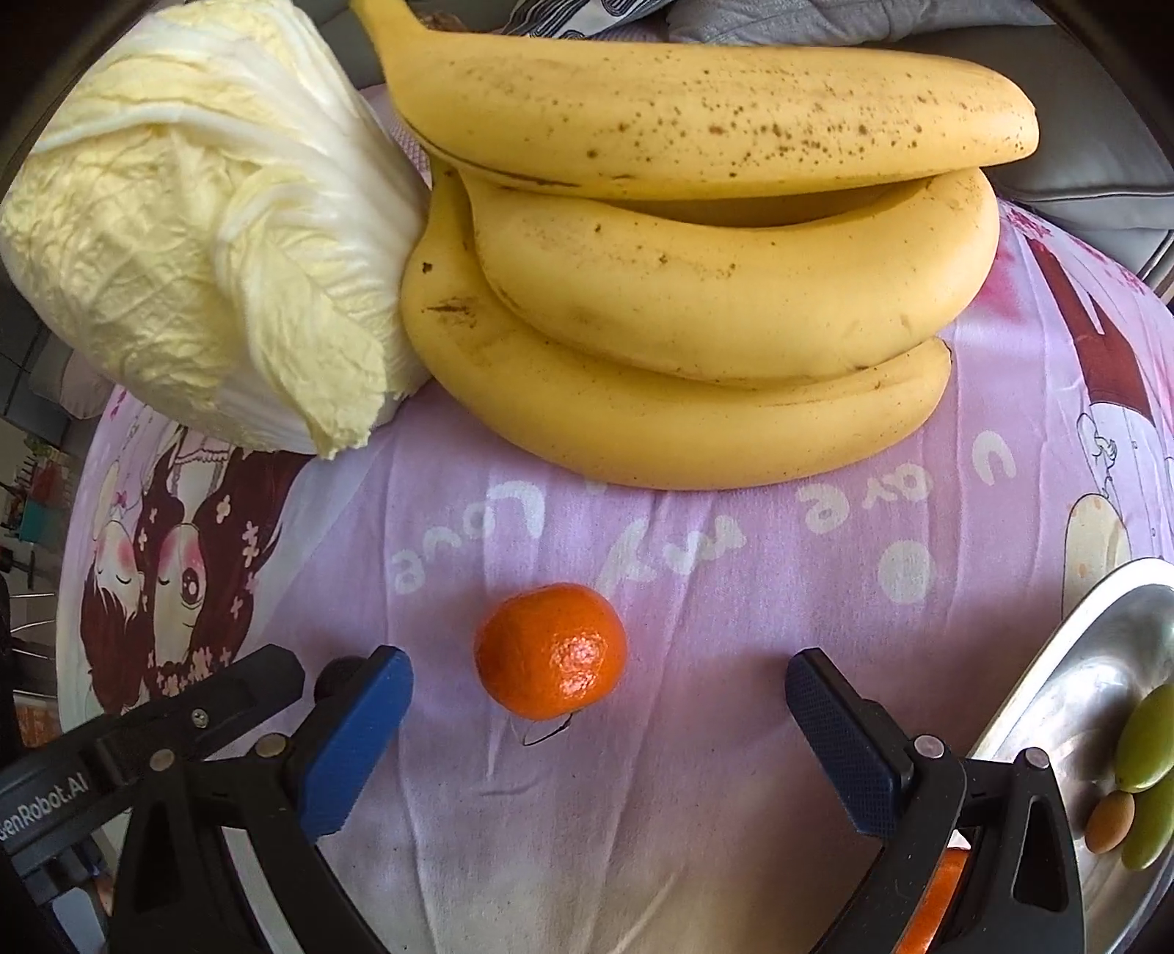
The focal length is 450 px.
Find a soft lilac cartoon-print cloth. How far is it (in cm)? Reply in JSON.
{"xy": [682, 820], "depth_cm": 10.2}
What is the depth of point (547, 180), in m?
0.070
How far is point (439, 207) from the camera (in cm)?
9.3
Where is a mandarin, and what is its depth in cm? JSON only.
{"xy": [552, 650], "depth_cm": 9.5}
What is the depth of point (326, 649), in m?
0.134
